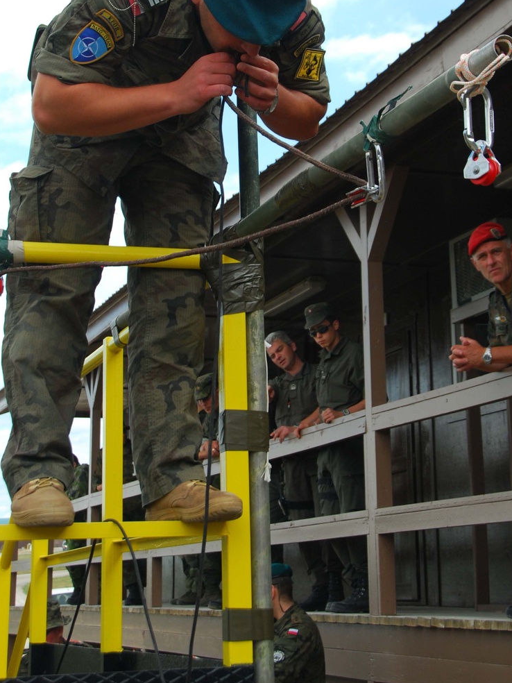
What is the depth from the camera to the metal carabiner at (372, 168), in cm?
241.8
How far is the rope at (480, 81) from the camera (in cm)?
221.9
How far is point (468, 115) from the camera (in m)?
2.20
